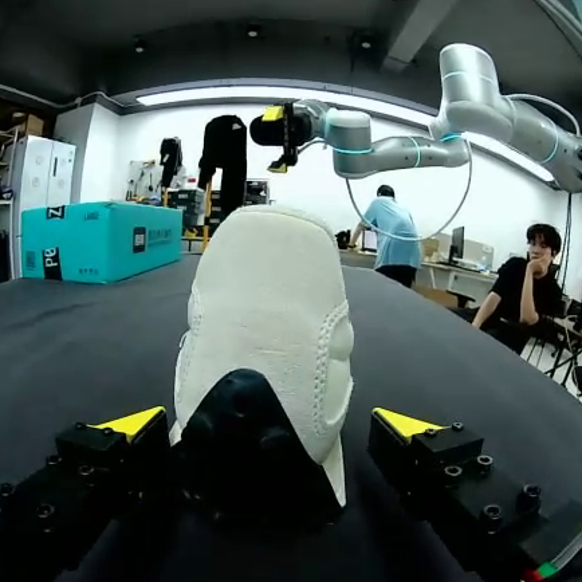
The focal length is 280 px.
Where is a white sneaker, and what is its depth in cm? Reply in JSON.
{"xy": [266, 306], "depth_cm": 8.5}
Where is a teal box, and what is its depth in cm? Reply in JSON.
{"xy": [83, 242], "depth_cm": 44.6}
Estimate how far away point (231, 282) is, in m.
0.09
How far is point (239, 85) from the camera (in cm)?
246.2
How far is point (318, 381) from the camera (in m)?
0.08
